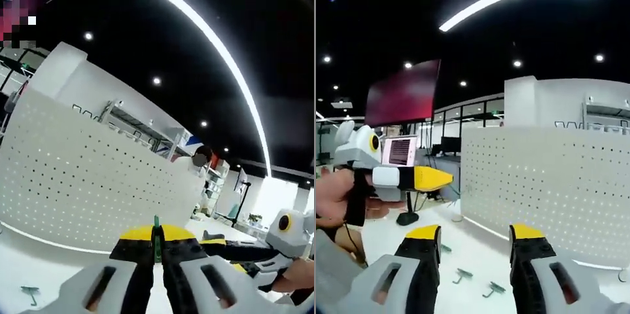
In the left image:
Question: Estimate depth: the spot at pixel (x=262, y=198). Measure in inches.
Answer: Maybe 164.8 in.

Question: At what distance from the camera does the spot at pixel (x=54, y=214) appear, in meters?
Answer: Its depth is about 0.259 m.

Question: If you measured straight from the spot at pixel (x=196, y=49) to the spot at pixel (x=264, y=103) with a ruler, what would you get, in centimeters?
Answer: About 160.7 cm apart.

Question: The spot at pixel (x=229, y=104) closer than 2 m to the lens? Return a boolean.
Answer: false

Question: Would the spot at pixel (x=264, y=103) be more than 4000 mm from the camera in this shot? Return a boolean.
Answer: false

